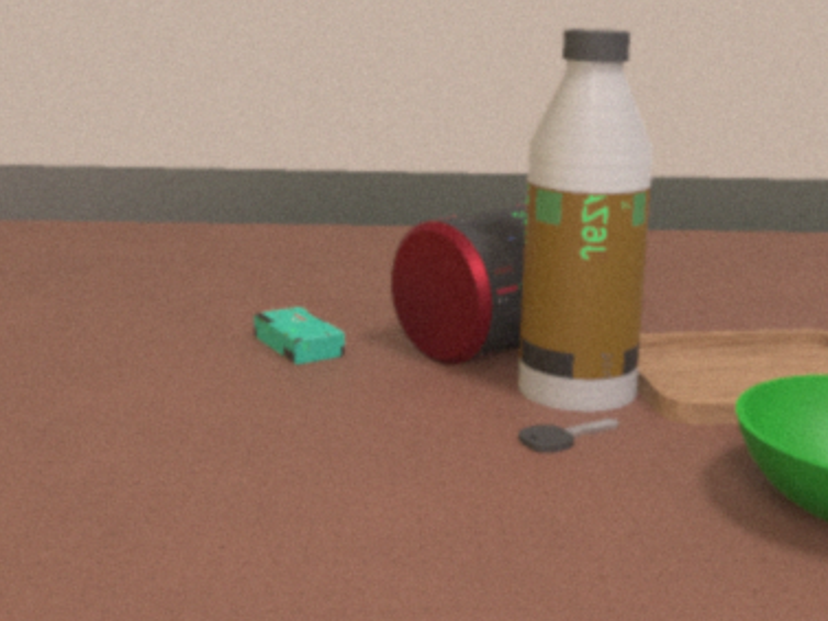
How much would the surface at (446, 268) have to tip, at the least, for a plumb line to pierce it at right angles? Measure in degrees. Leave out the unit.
90
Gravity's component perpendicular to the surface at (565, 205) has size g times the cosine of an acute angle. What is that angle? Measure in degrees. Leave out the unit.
90
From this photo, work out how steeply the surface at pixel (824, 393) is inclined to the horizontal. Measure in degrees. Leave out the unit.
70
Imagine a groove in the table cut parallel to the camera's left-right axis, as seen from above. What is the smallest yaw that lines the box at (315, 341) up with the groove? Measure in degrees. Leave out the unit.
59
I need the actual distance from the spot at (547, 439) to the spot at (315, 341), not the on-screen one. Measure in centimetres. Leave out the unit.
14.7
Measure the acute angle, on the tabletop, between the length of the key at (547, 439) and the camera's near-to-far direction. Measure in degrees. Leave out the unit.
62
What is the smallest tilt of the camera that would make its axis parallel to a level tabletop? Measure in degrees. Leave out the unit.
17
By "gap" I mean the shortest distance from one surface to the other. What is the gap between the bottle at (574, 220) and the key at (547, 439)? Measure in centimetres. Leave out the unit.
1.7
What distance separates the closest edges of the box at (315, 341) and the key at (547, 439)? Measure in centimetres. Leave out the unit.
12.8
